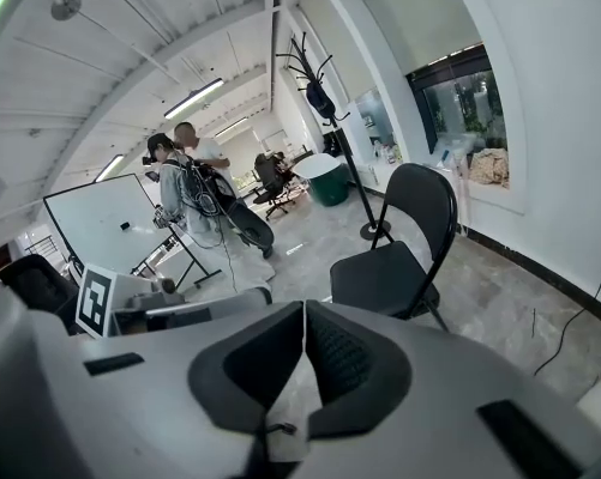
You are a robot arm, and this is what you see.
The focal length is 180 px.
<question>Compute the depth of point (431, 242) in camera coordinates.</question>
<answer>44.6 cm</answer>
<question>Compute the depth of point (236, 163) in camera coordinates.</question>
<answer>490.0 cm</answer>
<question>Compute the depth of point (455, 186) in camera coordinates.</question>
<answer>90.0 cm</answer>
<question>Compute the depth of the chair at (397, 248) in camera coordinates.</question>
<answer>81.8 cm</answer>
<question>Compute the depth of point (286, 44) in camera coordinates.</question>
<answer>192.5 cm</answer>
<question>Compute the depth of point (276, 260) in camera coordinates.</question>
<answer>209.9 cm</answer>
